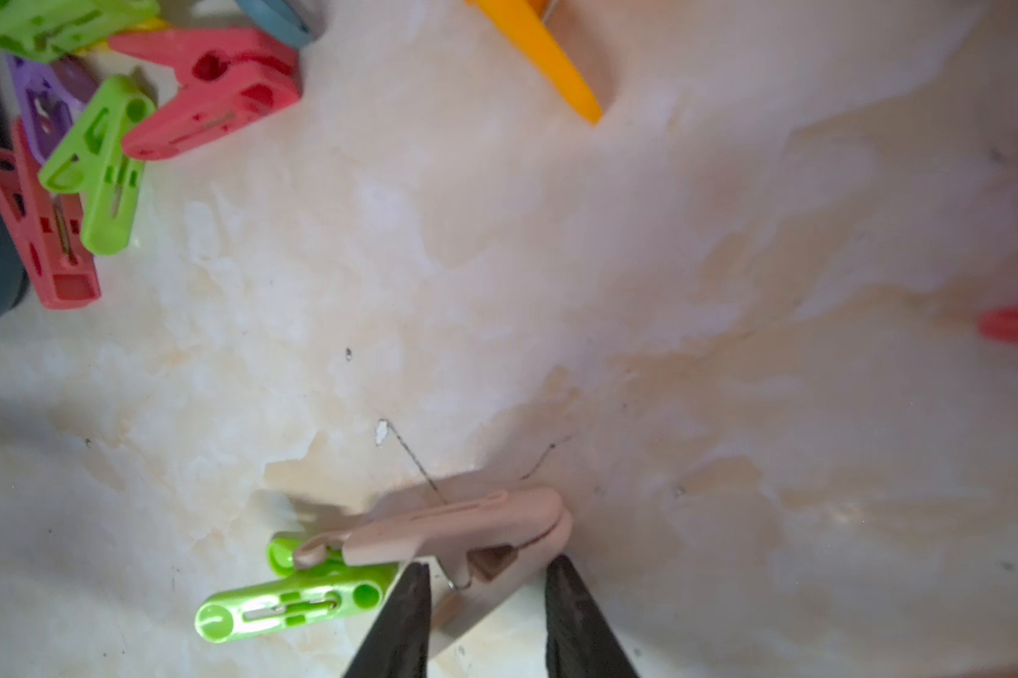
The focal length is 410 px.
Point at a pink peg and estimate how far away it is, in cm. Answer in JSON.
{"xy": [455, 528], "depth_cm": 9.3}
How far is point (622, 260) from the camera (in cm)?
8.3
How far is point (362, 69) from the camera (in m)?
0.096
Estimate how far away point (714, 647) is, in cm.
8.9
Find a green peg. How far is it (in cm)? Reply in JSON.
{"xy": [296, 599], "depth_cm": 10.8}
